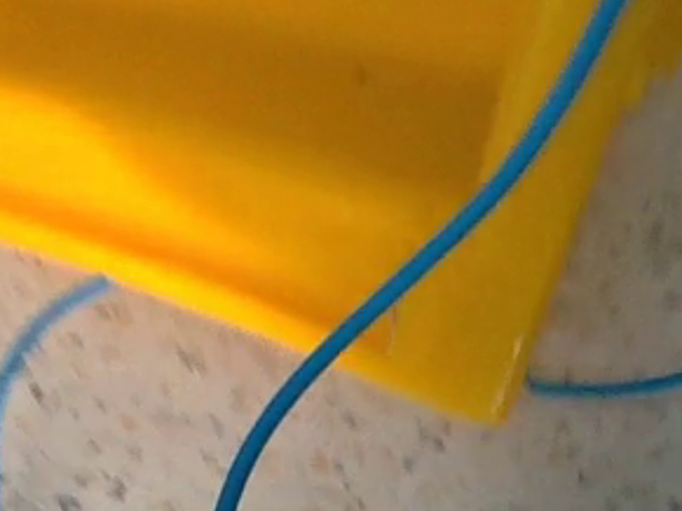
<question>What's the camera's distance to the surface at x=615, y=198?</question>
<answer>Maybe 143 mm.</answer>
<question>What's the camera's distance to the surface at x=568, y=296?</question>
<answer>Maybe 141 mm.</answer>
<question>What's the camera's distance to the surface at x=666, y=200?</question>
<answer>Maybe 142 mm.</answer>
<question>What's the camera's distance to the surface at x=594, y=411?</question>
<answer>Maybe 136 mm.</answer>
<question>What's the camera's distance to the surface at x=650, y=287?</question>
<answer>Maybe 139 mm.</answer>
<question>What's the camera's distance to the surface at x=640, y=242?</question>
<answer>Maybe 141 mm.</answer>
